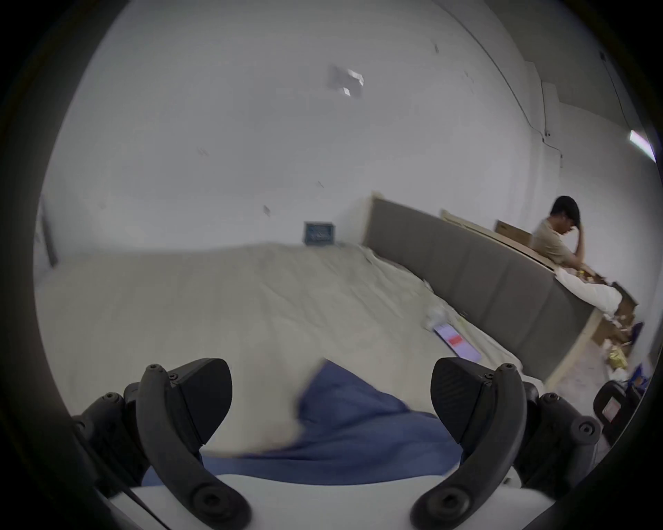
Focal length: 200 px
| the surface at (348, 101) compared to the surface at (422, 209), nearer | surface at (348, 101) |
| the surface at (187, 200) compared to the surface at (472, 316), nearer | surface at (472, 316) |
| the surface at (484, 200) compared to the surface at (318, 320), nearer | surface at (318, 320) |
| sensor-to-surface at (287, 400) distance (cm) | 33 |
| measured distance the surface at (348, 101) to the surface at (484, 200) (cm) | 180 |
